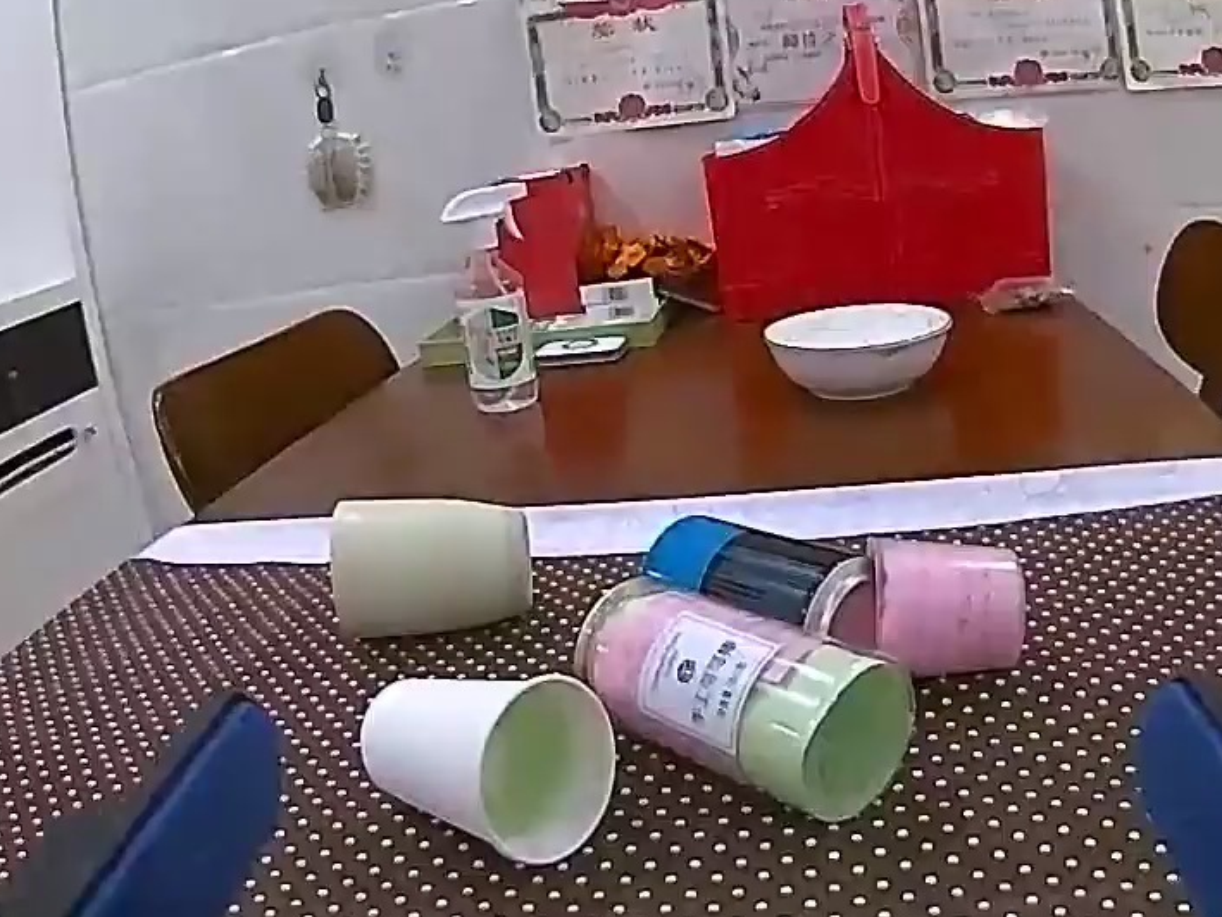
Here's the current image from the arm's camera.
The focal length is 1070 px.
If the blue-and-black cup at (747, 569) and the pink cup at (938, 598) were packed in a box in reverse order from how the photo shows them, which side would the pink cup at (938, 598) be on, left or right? left
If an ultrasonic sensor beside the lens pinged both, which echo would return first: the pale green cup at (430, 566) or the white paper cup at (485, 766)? the white paper cup
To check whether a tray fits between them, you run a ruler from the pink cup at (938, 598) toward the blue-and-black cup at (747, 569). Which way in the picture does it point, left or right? left
